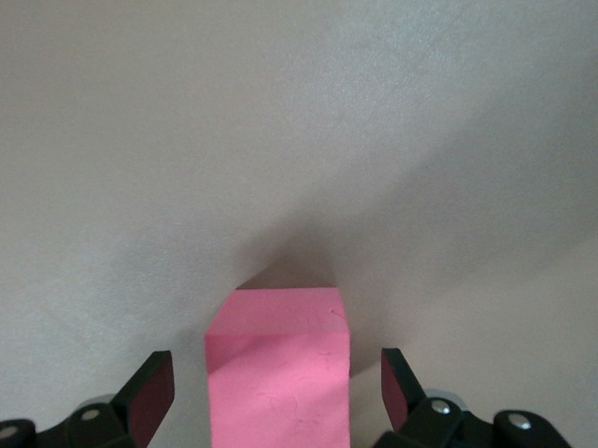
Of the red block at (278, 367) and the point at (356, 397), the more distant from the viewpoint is the point at (356, 397).
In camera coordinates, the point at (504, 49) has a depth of 183 millimeters.
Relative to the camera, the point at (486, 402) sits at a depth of 210 millimeters.
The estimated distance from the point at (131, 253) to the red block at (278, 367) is 110 millimeters.
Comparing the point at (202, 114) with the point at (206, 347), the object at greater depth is the point at (202, 114).
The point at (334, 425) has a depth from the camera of 150 millimeters.
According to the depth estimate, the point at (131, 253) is 200 millimeters from the camera.
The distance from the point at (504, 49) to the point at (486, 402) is 197 millimeters.
